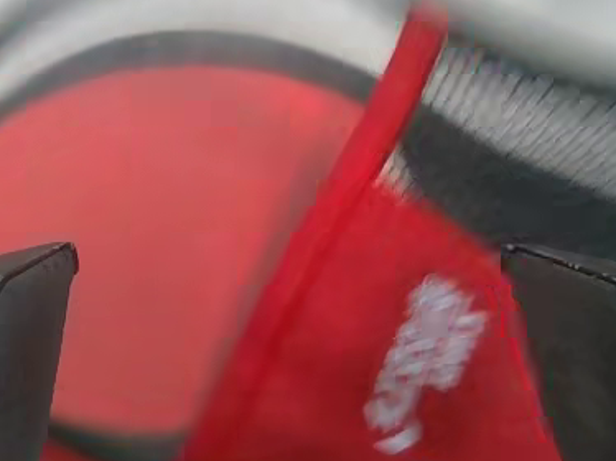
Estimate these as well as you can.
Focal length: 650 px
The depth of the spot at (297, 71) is 26 cm.
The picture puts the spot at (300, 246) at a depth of 20 cm.
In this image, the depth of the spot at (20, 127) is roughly 25 cm.
